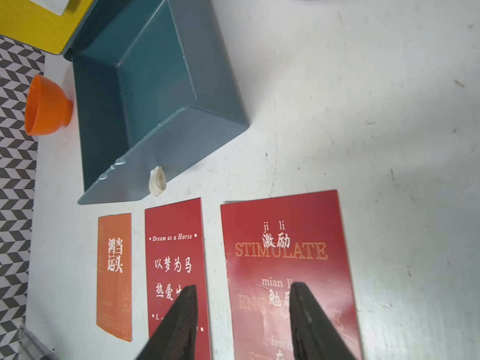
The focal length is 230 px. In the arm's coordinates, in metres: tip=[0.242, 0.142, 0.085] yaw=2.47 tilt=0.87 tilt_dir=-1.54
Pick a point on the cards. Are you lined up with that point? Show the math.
Cards: at (172, 252)
Where the gripper would land, going straight down: (304, 255)
Offset right in the picture ≈ -0.136 m
Offset up in the picture ≈ -0.017 m
Picture right, in the arm's axes = (cos(yaw), sin(yaw)) = (cos(2.47), sin(2.47)) = (-0.783, 0.622)
Picture up, in the arm's axes = (-sin(yaw), cos(yaw)) = (-0.622, -0.783)
Move = offset right × picture right + offset up × picture up = -0.136 × (-0.783, 0.622) + (-0.017) × (-0.622, -0.783) = (0.117, -0.071) m
Target = tip + move = (0.242, 0.142) + (0.117, -0.071) = (0.359, 0.071) m
Length of the move = √(0.117² + (-0.071)²) = 0.137 m
Lined up (within 0.02 m)? 0.137 ≥ 0.02, so no
